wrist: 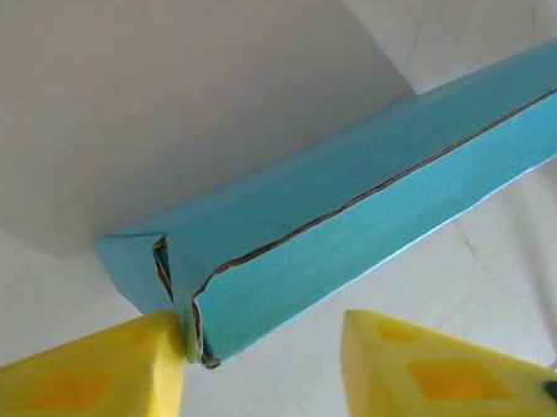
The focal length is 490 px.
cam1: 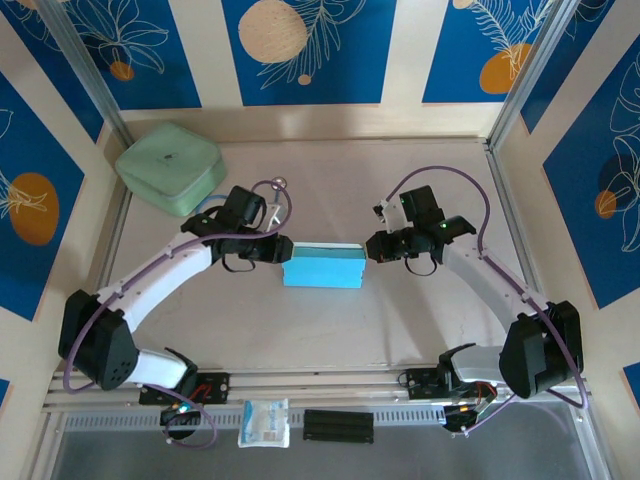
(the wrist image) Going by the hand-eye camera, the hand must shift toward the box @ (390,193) up.
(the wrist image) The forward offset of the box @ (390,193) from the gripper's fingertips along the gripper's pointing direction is 3.4 cm.
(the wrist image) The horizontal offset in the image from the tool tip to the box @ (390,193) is 3.1 cm to the right.
